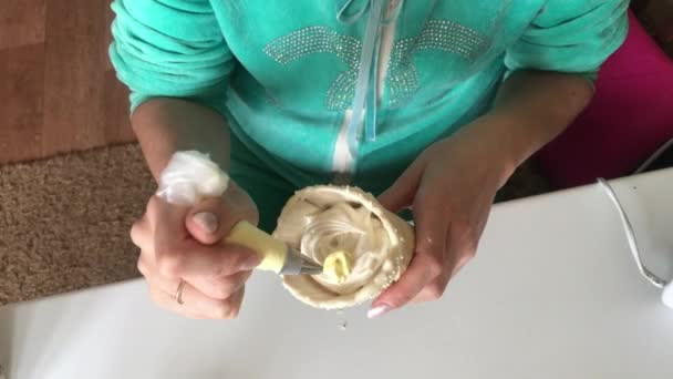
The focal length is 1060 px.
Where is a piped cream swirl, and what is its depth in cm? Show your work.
Position in the image: (349, 236)
Endpoints: (283, 208), (399, 276)
Size in pixels = √((399 − 283)² + (276 − 208)²) = 134 px
True size ≈ 9.1 cm
Distance = focal length × true size ÷ size in pixels = 1060 × 9.1 ÷ 134 = 72.0 cm
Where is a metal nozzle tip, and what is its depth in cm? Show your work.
Position in the image: (300, 264)
Endpoints: (286, 262), (321, 268)
Size in pixels = √((321 − 286)² + (268 − 262)²) = 36 px
True size ≈ 2.2 cm
Distance = focal length × true size ÷ size in pixels = 1060 × 2.2 ÷ 36 = 64.8 cm
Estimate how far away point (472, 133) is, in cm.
85.4
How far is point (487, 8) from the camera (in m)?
0.783
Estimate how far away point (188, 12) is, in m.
0.747
